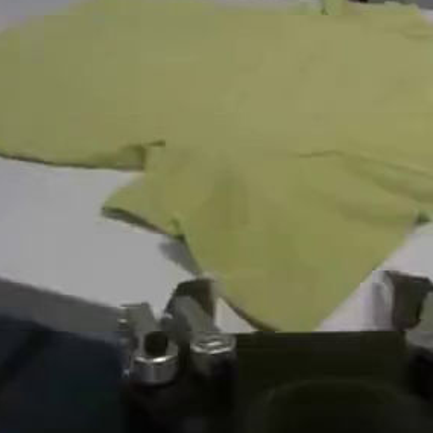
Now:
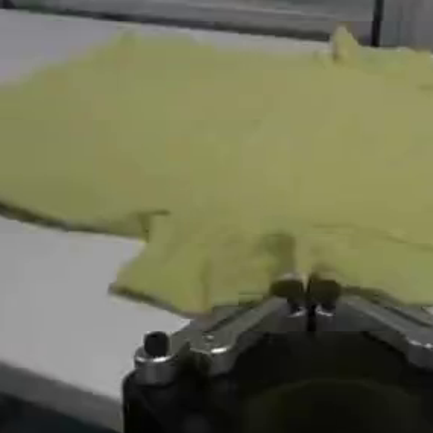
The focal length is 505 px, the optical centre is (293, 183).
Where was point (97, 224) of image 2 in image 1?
[88, 157]
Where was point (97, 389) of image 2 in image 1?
[98, 301]
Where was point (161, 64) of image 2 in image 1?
[148, 17]
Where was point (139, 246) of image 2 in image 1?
[129, 177]
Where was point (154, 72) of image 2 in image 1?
[140, 24]
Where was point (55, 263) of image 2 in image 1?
[46, 192]
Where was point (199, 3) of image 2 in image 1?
out of view
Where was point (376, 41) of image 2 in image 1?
out of view
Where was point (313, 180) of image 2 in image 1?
[302, 117]
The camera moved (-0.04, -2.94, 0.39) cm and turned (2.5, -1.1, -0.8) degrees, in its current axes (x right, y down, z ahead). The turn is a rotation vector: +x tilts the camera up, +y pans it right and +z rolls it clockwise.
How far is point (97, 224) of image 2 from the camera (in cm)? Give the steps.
Same point in image 1: (88, 157)
Lens distortion: small
Corrected for the turn = (88, 157) rotated by (-2.5, 1.1, 0.8) degrees = (100, 176)
Parallax in y = 176 − 224 = -48 px
Pixels from centre = 176 − 183 = -7 px
Depth = (focal length × move down − pixels from centre × move ahead) / parallax = (505 × (-2.94) − (-7) × 0.39) / (-48) = (-1484.7 − (-2.73)) / (-48) = -1481.97 / (-48) = 30.9 cm
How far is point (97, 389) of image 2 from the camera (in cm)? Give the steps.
Same point in image 1: (98, 301)
Lens distortion: small
Corrected for the turn = (98, 301) rotated by (-2.5, 1.1, 0.8) degrees = (105, 321)
Parallax in y = 321 − 389 = -68 px
Pixels from centre = 321 − 183 = 138 px
Depth = (focal length × move down − pixels from centre × move ahead) / parallax = (505 × (-2.94) − 138 × 0.39) / (-68) = (-1484.7 − 53.82) / (-68) = -1538.52 / (-68) = 22.6 cm
